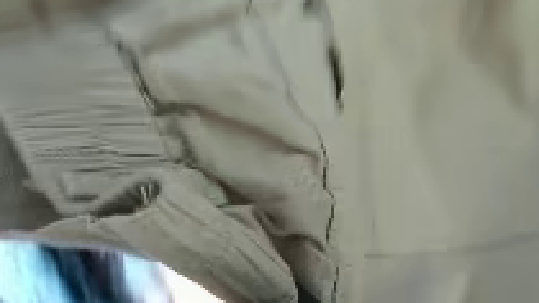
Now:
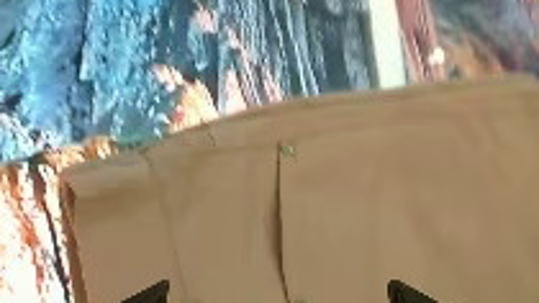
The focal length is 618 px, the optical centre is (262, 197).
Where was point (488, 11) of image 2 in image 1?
out of view
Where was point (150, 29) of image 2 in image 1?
out of view
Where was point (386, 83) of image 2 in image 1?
out of view
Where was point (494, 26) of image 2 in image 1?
out of view
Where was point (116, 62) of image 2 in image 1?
out of view
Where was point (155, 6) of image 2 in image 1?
out of view
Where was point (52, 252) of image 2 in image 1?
out of view
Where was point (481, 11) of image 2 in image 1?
out of view
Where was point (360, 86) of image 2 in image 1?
out of view
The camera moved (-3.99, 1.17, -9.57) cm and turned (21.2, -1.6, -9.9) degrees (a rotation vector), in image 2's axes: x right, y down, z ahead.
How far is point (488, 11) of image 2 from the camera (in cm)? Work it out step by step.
Match in image 1: out of view, so can't triangulate
Depth by eye ≈ 51.8 cm
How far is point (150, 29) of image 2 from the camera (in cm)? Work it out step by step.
Match in image 1: out of view, so can't triangulate
Depth by eye ≈ 36.5 cm
